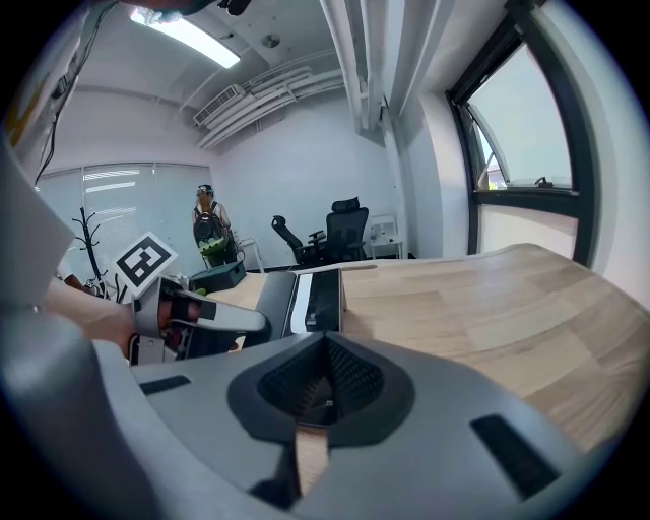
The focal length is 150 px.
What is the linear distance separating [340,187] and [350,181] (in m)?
0.168

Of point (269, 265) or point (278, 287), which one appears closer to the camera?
point (278, 287)

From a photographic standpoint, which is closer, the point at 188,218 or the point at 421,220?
the point at 421,220

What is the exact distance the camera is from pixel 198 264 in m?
2.218

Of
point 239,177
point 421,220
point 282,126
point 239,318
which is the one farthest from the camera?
point 239,177

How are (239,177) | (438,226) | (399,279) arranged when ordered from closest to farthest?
(399,279)
(438,226)
(239,177)

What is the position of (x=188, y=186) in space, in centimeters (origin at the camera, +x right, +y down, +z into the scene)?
(-230.2, -121.7, 195.4)

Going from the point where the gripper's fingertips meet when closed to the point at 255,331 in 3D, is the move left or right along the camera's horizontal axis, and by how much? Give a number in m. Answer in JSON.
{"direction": "left", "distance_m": 0.070}

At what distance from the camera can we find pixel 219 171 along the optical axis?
8.035ft

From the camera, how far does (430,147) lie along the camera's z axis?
0.898m

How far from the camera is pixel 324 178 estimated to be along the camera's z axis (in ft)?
6.861

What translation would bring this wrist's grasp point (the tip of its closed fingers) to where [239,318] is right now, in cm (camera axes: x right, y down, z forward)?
(-8.4, 1.2, 4.0)

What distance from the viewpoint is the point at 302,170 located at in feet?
6.969

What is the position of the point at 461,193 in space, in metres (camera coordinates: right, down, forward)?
(1.034, -0.488, 0.878)

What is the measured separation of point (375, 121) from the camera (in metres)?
1.433

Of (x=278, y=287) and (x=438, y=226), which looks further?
(x=438, y=226)

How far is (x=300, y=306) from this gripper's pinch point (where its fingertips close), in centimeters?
8.6

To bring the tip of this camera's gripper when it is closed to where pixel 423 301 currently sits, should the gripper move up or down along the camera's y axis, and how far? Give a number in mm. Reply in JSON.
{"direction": "down", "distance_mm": 27}

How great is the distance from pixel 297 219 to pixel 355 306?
2.283 metres

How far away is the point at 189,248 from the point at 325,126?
2857 mm

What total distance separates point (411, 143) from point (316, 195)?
56.02 inches

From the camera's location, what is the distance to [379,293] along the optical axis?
311mm

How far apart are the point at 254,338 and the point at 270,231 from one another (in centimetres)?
263.4

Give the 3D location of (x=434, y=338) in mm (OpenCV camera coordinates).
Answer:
(151, 111, 171)

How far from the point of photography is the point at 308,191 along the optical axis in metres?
2.210

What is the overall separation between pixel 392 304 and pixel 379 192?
81.45 inches

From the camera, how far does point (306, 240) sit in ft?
8.126
